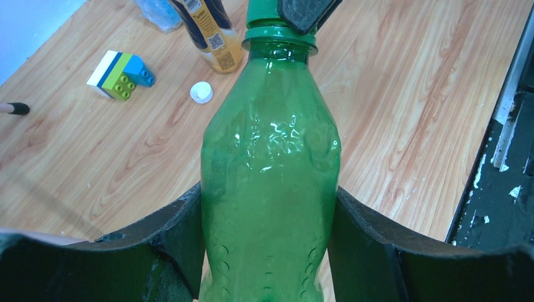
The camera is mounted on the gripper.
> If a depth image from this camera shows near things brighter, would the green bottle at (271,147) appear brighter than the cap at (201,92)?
Yes
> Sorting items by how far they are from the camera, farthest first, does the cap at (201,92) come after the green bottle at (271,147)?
No
